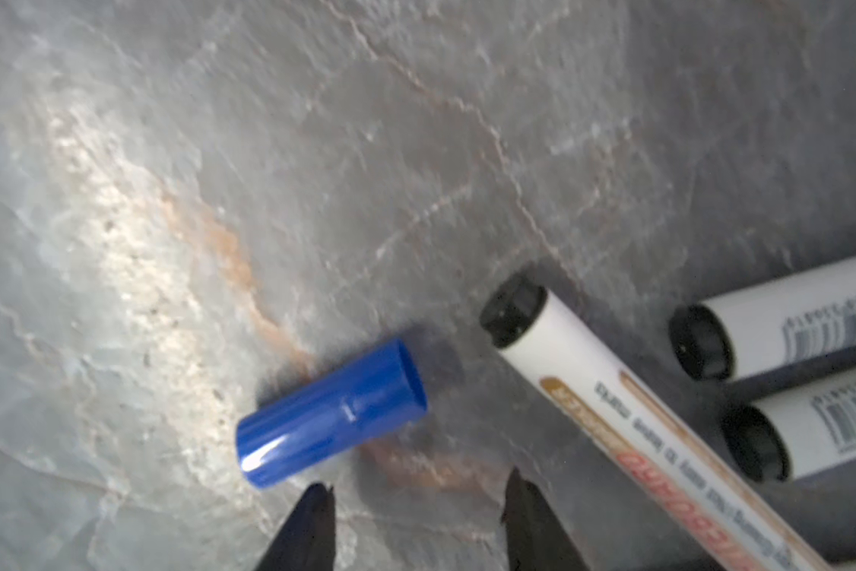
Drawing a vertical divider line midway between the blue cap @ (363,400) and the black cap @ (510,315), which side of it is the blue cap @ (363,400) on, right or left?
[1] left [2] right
1
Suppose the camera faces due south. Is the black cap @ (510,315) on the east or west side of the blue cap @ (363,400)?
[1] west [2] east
1
